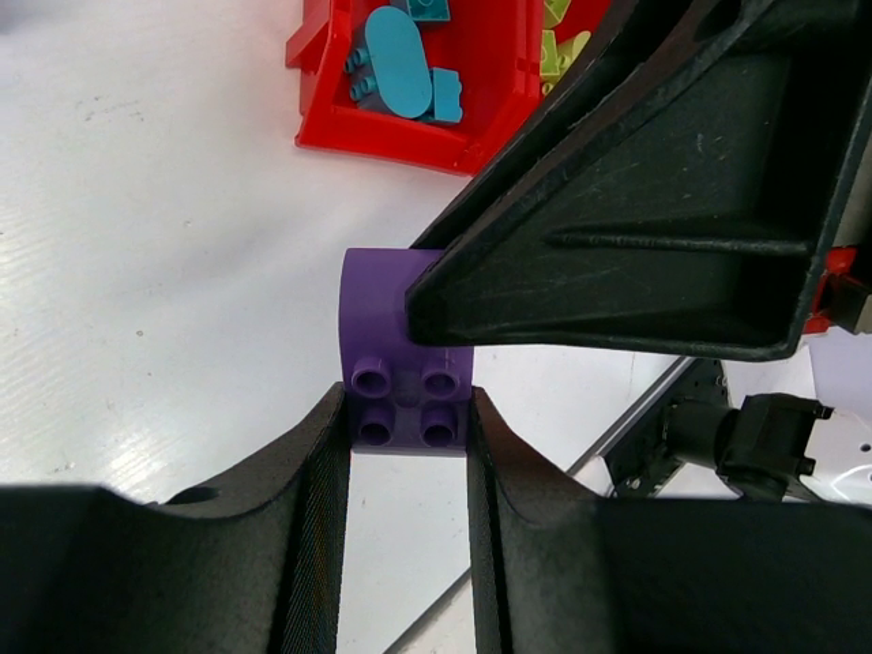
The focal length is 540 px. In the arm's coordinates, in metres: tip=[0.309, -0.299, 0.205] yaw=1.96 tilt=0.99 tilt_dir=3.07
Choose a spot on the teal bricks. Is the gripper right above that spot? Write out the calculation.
Teal bricks: pixel (395, 55)
Spot straight below the gripper: (413, 393)
Gap right in the image ≈ 0.077 m (measured in the arm's xy plane; from this camera angle, the point appears left of the landing spot)
Gap up in the image ≈ 0.174 m
Image right, in the arm's axes = (cos(yaw), sin(yaw)) = (cos(1.96), sin(1.96)) = (-0.379, 0.925)
Image up, in the arm's axes = (-sin(yaw), cos(yaw)) = (-0.925, -0.379)
Move = gap right × image right + gap up × image up = 0.077 × (-0.379, 0.925) + 0.174 × (-0.925, -0.379) = (-0.190, 0.005) m
New position = tip + move = (0.309, -0.299) + (-0.190, 0.005) = (0.119, -0.294) m
Length of the move = √((-0.190)² + 0.005²) = 0.190 m
Lined up (within 0.02 m)? 0.190 ≥ 0.02, so no
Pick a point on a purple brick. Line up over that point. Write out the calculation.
Purple brick: pixel (376, 327)
Spot straight below the gripper: (413, 393)
Gap right in the image ≈ -0.020 m
Gap up in the image ≈ 0.019 m
Image right, in the arm's axes = (cos(yaw), sin(yaw)) = (cos(1.96), sin(1.96)) = (-0.379, 0.925)
Image up, in the arm's axes = (-sin(yaw), cos(yaw)) = (-0.925, -0.379)
Move = gap right × image right + gap up × image up = -0.020 × (-0.379, 0.925) + 0.019 × (-0.925, -0.379) = (-0.010, -0.026) m
New position = tip + move = (0.309, -0.299) + (-0.010, -0.026) = (0.299, -0.325) m
Length of the move = √((-0.010)² + (-0.026)²) = 0.028 m
Lined up before moving (within 0.02 m)? 0.028 ≥ 0.02, so no
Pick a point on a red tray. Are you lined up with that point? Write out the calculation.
Red tray: pixel (388, 136)
Spot straight below the gripper: (413, 393)
Gap right in the image ≈ 0.073 m (measured in the arm's xy plane; from this camera angle, the point appears left of the landing spot)
Gap up in the image ≈ 0.126 m
Image right, in the arm's axes = (cos(yaw), sin(yaw)) = (cos(1.96), sin(1.96)) = (-0.379, 0.925)
Image up, in the arm's axes = (-sin(yaw), cos(yaw)) = (-0.925, -0.379)
Move = gap right × image right + gap up × image up = 0.073 × (-0.379, 0.925) + 0.126 × (-0.925, -0.379) = (-0.144, 0.020) m
New position = tip + move = (0.309, -0.299) + (-0.144, 0.020) = (0.165, -0.279) m
Length of the move = √((-0.144)² + 0.020²) = 0.145 m
Lined up (within 0.02 m)? 0.145 ≥ 0.02, so no
